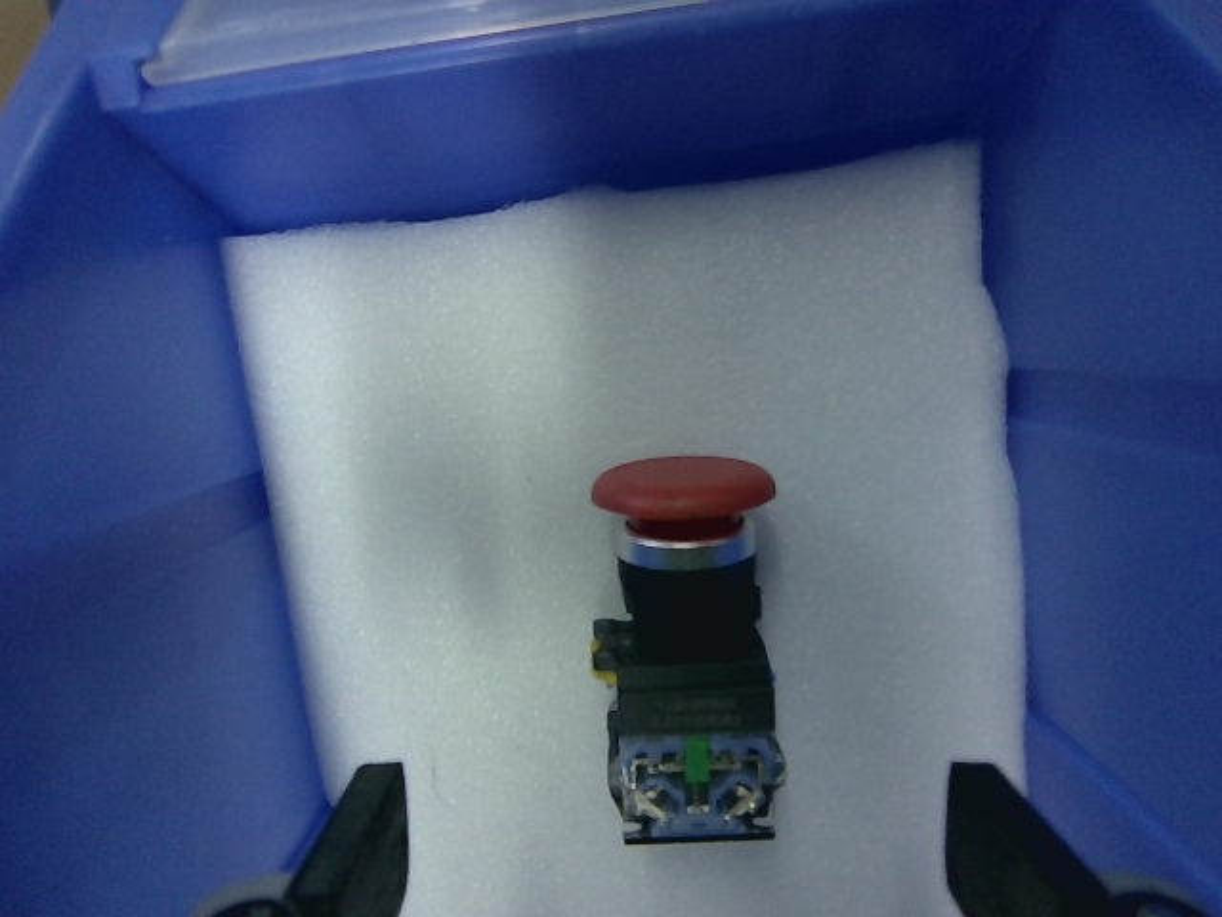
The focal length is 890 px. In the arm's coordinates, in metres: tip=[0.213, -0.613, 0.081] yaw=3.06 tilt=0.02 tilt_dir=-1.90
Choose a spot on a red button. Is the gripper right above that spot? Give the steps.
Red button: at (673, 497)
Where the gripper would land: (676, 731)
Offset right in the picture ≈ -0.001 m
Offset up in the picture ≈ 0.049 m
Picture right, in the arm's axes = (cos(yaw), sin(yaw)) = (cos(3.06), sin(3.06)) = (-0.997, 0.082)
Picture up, in the arm's axes = (-sin(yaw), cos(yaw)) = (-0.082, -0.997)
Move = offset right · picture right + offset up · picture up = -0.001 · (-0.997, 0.082) + 0.049 · (-0.082, -0.997) = (-0.003, -0.049) m
Goal = tip + move = (0.213, -0.613) + (-0.003, -0.049) = (0.210, -0.662) m
Length of the move = √((-0.003)² + (-0.049)²) = 0.049 m
Lined up (within 0.02 m)? 0.049 ≥ 0.02, so no
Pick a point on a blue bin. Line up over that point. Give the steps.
Blue bin: at (159, 772)
Where the gripper would land: (676, 731)
Offset right in the picture ≈ -0.093 m
Offset up in the picture ≈ 0.006 m, ignoring height (the point only appears below the landing spot because of the viewpoint)
Picture right, in the arm's axes = (cos(yaw), sin(yaw)) = (cos(3.06), sin(3.06)) = (-0.997, 0.082)
Picture up, in the arm's axes = (-sin(yaw), cos(yaw)) = (-0.082, -0.997)
Move = offset right · picture right + offset up · picture up = -0.093 · (-0.997, 0.082) + 0.006 · (-0.082, -0.997) = (0.092, -0.014) m
Goal = tip + move = (0.213, -0.613) + (0.092, -0.014) = (0.305, -0.627) m
Length of the move = √(0.092² + (-0.014)²) = 0.093 m
Lined up before the move (within 0.02 m)? 0.093 ≥ 0.02, so no
